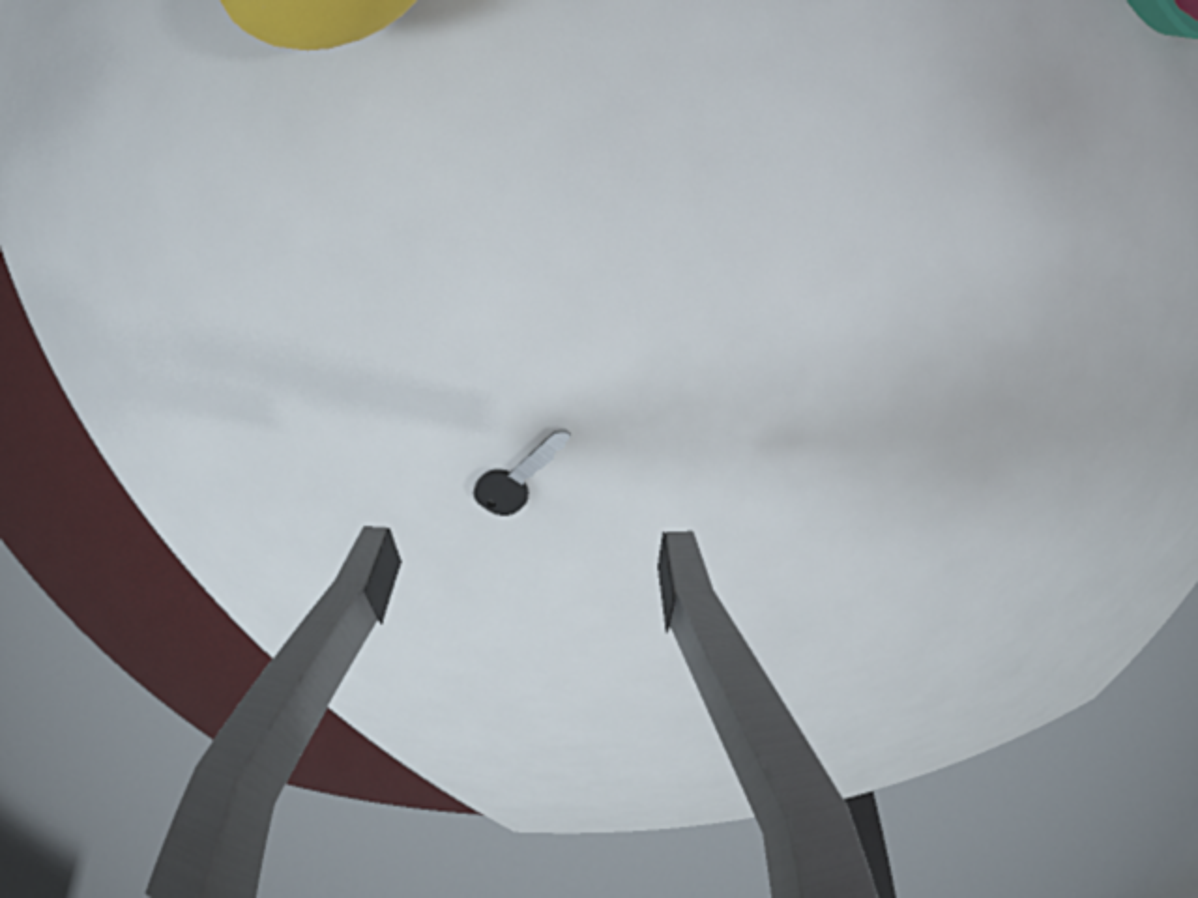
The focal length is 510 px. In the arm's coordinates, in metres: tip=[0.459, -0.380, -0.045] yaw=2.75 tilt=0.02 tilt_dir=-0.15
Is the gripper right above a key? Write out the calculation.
Key: at (511, 485)
Spot straight below the gripper: (540, 441)
Error right in the picture ≈ -0.012 m
Error up in the picture ≈ -0.019 m
Picture right, in the arm's axes = (cos(yaw), sin(yaw)) = (cos(2.75), sin(2.75)) = (-0.924, 0.382)
Picture up, in the arm's axes = (-sin(yaw), cos(yaw)) = (-0.382, -0.924)
Move = error right × picture right + error up × picture up = -0.012 × (-0.924, 0.382) + (-0.019) × (-0.382, -0.924) = (0.018, 0.013) m
New position = tip + move = (0.459, -0.380) + (0.018, 0.013) = (0.477, -0.367) m
Distance to move = √(0.018² + 0.013²) = 0.022 m
Lined up (within 0.02 m)? 0.022 ≥ 0.02, so no
